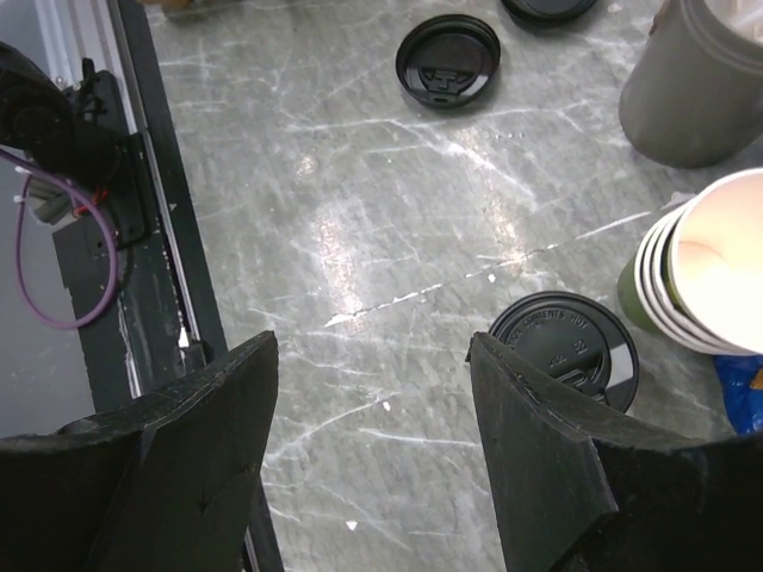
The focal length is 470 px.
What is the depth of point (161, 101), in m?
0.499
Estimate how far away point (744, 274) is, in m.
0.217
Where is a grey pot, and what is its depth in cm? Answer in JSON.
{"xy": [703, 84], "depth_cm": 27.8}
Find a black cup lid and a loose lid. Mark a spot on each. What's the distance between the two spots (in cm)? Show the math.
Black cup lid: at (563, 350), depth ≈ 27.2 cm
Loose lid: at (446, 61), depth ≈ 42.3 cm
Difference in the image plane ≈ 24.5 cm
Depth difference = 42.3 − 27.2 = 15.1 cm
Total distance = √(difference in the image plane² + depth difference²) = √(24.5² + 15.1²) = 28.8 cm
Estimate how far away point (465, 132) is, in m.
0.420
